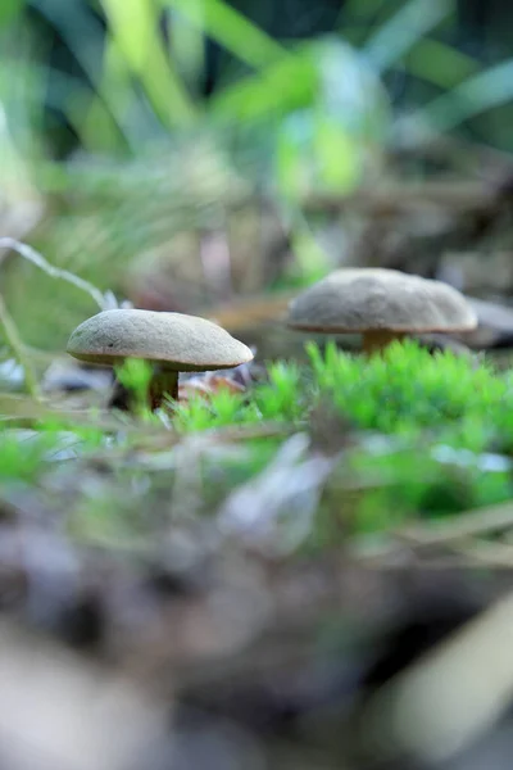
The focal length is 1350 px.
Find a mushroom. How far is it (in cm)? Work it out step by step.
Pixel: (380, 307)
Edges: (289, 304), (473, 311)
Span in pixels = sqrt((473 - 289)**2 + (311 - 304)**2) = 184 px
Physical span ~ 6.3 cm
Depth = focal length * physical span / span in pixels = 1350 * 6.3 / 184 = 46.2 cm
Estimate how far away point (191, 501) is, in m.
0.334
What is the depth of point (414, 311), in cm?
45.6
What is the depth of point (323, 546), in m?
0.323
